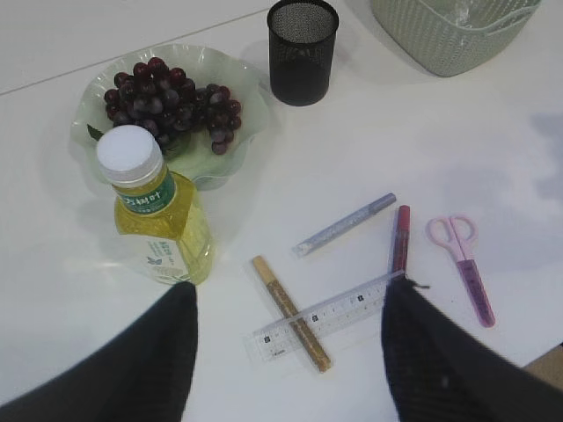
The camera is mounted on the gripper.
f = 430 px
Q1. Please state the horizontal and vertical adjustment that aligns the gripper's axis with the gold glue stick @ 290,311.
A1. Move 0.2 inches right and 7.5 inches down.

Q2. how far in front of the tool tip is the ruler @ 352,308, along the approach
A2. 10.5 inches or so.

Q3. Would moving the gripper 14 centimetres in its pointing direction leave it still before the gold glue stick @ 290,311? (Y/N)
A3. Y

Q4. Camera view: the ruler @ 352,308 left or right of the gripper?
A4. That's right.

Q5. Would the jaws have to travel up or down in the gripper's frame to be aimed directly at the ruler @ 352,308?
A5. Move the gripper down.

